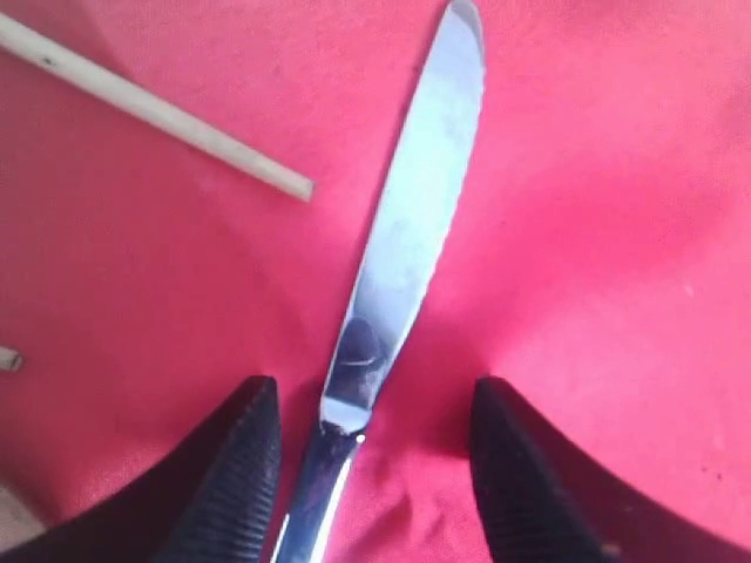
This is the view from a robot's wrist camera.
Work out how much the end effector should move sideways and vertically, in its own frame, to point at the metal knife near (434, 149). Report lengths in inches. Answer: right: 0.6 inches; up: 1.9 inches
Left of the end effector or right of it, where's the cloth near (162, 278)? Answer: left
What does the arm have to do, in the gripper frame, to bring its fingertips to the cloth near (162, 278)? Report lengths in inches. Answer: left: 1.8 inches; up: 0.9 inches; forward: 0.6 inches
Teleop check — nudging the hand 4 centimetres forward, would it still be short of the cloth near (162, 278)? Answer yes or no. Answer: no
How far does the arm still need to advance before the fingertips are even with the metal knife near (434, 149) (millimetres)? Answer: 30 millimetres
